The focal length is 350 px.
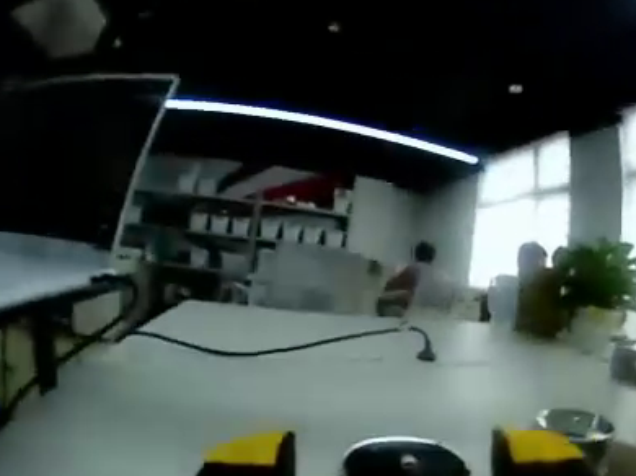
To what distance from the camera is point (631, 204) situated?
6.179 feet

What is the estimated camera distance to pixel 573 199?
2.575 meters

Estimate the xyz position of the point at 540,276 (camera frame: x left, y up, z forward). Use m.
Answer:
(-0.751, -0.116, 0.976)

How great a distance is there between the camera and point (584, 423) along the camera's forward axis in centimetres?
10.2

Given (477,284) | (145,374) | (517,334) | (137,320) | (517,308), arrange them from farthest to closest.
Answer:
(477,284), (137,320), (517,308), (517,334), (145,374)

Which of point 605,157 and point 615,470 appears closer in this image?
point 615,470

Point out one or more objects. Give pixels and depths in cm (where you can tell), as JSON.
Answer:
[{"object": "black cable", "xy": [279, 351]}, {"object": "white table", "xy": [159, 416], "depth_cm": 25.8}]

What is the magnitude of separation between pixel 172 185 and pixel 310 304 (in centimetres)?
443.4

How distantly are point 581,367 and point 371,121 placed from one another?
4.154 meters

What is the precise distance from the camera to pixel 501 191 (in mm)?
3848

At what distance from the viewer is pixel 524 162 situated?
3.475m

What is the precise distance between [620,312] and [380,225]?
15.979 feet

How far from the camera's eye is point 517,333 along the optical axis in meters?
1.035

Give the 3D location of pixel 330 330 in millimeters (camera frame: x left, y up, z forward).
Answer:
(-27, -227, 826)

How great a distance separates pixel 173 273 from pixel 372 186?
3484 mm

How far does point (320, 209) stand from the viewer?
17.593ft

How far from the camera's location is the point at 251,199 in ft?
17.366

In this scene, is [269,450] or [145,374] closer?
[269,450]
